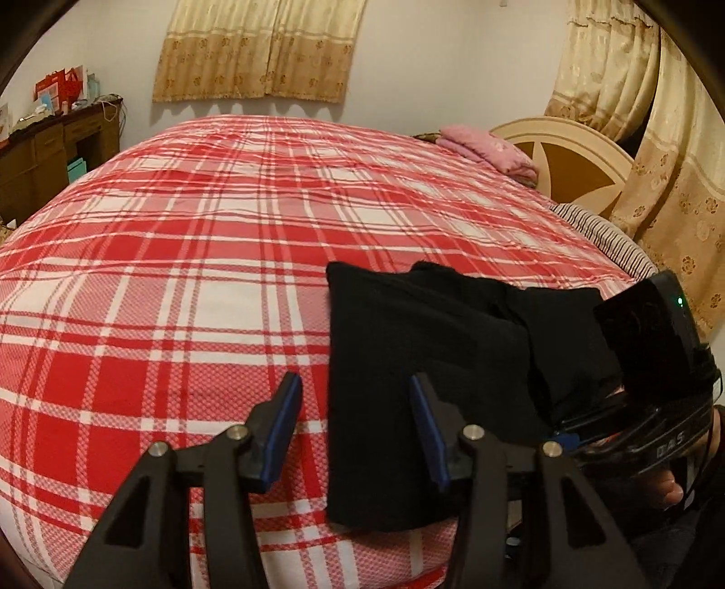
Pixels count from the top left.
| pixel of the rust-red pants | Can't see any rust-red pants. |
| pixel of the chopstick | Not in frame. |
| closest to lens, the spot at pixel column 368, row 152 or the spot at pixel column 195, row 519 | The spot at pixel column 195, row 519. |
| range the spot at pixel column 229, row 463 to the spot at pixel column 193, row 520 | 2.1 in. |
| bed (x, y) | column 190, row 254 |
